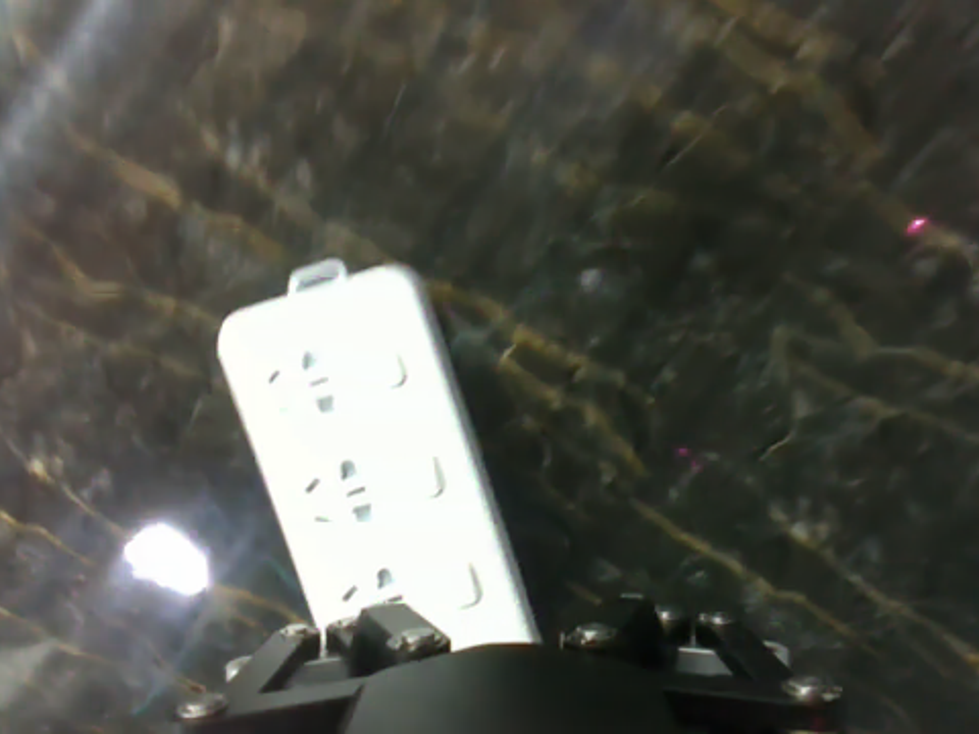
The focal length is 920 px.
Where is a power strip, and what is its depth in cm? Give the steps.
Location: (333, 353)
Edges: (274, 503), (472, 437)
Apparent span = √((472 − 274)² + (503 − 437)²) = 209 px
Physical span ≈ 7.5 cm
Depth = focal length × physical span ÷ apparent span = 920 × 7.5 ÷ 209 = 33.0 cm
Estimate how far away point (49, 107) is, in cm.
35.2
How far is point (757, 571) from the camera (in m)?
0.36
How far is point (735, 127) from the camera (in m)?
0.34
